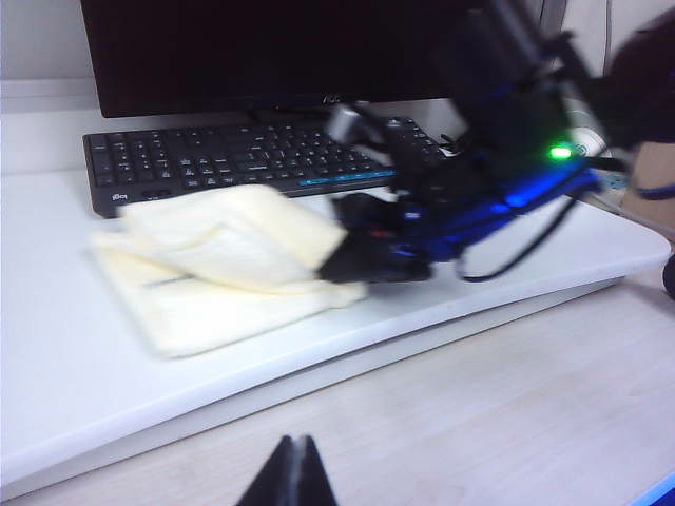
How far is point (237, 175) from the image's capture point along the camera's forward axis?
0.542 m

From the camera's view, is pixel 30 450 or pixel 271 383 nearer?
pixel 30 450

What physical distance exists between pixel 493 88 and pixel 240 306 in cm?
20.7

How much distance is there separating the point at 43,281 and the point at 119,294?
2.62 inches

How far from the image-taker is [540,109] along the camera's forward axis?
0.249 meters

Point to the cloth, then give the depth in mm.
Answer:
(216, 265), 341 mm

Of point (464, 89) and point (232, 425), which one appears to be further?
point (232, 425)

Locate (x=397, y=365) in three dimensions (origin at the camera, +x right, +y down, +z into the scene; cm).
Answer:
(4.0, 8.8, 38.1)

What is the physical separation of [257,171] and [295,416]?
0.313 m

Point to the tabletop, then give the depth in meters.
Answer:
[496, 306], 0.406 meters

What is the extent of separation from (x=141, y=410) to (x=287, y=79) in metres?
0.451

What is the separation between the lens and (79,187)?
547 mm

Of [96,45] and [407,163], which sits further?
[96,45]

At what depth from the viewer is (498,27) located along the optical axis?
243 millimetres

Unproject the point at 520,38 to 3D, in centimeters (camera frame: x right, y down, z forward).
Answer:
(8.8, -10.9, 24.3)

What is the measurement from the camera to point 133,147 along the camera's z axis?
21.68 inches

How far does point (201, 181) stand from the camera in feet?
1.718

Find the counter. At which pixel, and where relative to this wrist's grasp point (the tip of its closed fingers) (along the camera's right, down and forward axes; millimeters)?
[506,423], offset (121, 80, 241)

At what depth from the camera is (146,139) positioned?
0.565 m

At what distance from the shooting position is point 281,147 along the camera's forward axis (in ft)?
1.964
